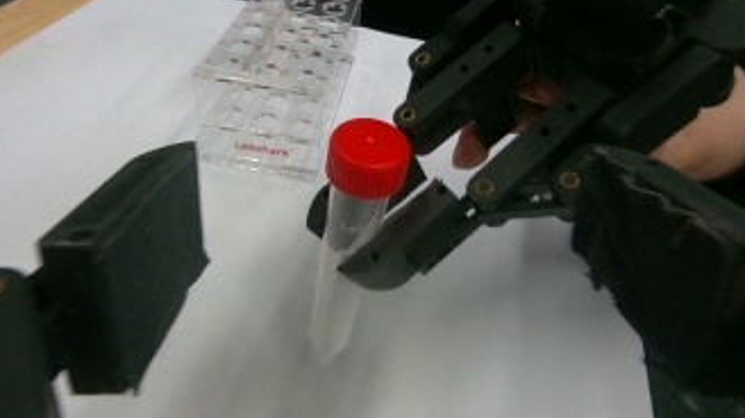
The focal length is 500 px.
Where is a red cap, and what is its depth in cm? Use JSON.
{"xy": [369, 160], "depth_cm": 12.3}
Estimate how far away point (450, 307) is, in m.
0.27
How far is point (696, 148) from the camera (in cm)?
16.7
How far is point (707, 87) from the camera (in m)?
0.13
